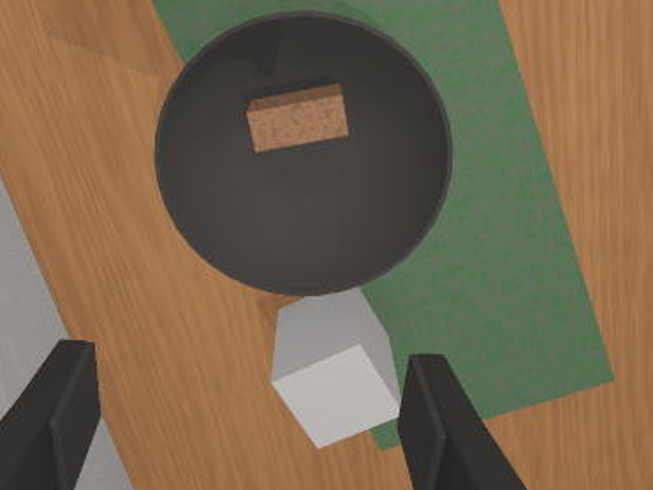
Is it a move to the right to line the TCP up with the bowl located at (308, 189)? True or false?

true

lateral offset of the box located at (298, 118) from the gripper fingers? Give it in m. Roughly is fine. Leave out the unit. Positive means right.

+0.02

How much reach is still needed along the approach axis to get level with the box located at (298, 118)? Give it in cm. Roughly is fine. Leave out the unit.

25

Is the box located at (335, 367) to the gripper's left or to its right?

right

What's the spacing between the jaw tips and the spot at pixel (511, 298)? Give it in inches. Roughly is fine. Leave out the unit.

15

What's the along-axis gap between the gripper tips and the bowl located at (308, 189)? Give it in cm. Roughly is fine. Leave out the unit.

29

